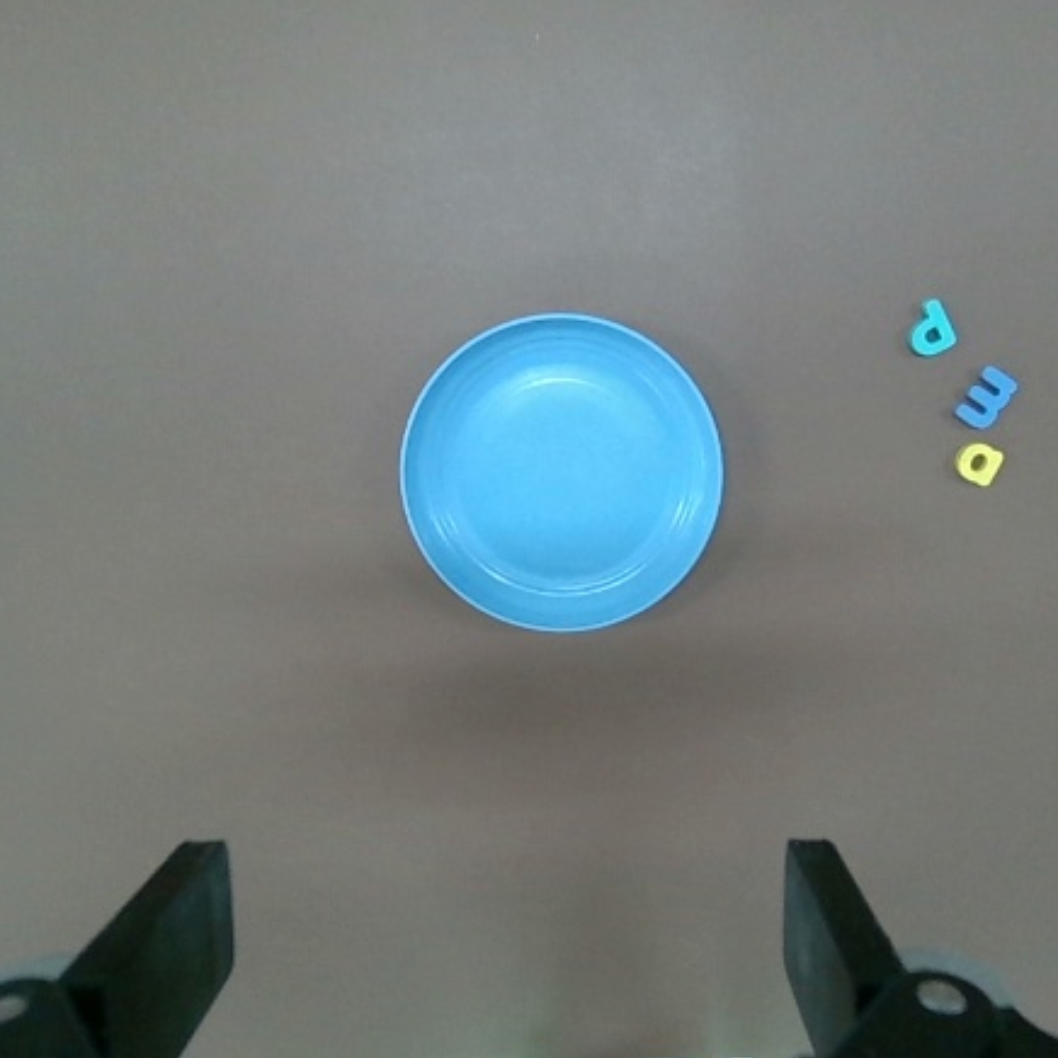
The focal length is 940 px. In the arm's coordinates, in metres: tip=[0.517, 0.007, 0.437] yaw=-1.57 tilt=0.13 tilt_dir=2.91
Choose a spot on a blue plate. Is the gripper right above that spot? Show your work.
Blue plate: pixel (561, 474)
Spot straight below the gripper: (575, 454)
Offset right in the picture ≈ -0.009 m
Offset up in the picture ≈ -0.013 m
Picture right, in the arm's axes = (cos(yaw), sin(yaw)) = (cos(-1.57), sin(-1.57)) = (0.001, -1.000)
Picture up, in the arm's axes = (-sin(yaw), cos(yaw)) = (1.000, 0.001)
Move = offset right × picture right + offset up × picture up = -0.009 × (0.001, -1.000) + (-0.013) × (1.000, 0.001) = (-0.013, 0.009) m
Target = tip + move = (0.517, 0.007) + (-0.013, 0.009) = (0.504, 0.016) m
Distance to move = √((-0.013)² + 0.009²) = 0.016 m
Lined up (within 0.02 m)? 0.016 < 0.02, so yes
